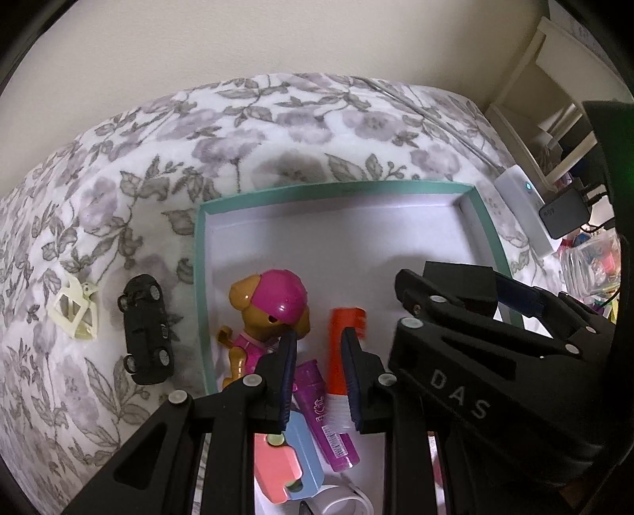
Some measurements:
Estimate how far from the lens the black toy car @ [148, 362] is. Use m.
0.116 m
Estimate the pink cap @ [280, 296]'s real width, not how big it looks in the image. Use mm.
27 mm
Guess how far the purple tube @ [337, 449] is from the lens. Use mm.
122 mm
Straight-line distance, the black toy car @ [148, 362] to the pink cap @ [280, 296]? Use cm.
9.5 cm
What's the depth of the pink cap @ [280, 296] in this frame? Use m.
0.123 m
